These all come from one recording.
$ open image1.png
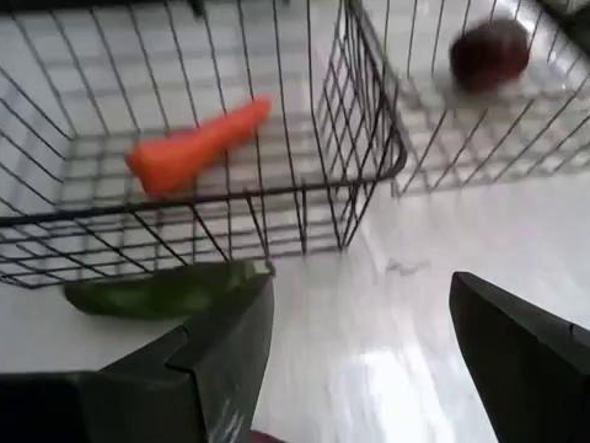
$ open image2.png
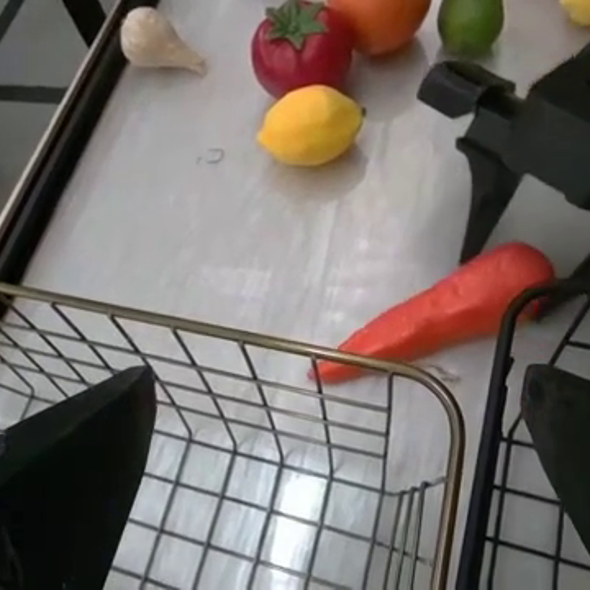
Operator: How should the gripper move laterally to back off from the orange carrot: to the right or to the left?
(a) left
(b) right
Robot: (a)
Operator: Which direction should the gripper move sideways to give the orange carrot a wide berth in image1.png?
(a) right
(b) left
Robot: (a)
